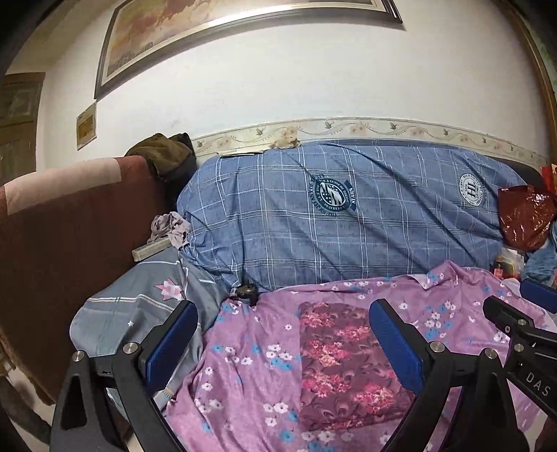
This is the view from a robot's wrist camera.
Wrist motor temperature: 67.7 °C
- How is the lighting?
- Bright and fairly even
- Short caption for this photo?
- Black grippers facing a cloth-covered bed
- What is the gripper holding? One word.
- Nothing
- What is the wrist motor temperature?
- The wrist motor temperature is 67.7 °C.
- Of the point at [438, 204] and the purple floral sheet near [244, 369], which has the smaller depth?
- The closer one is the purple floral sheet near [244, 369].
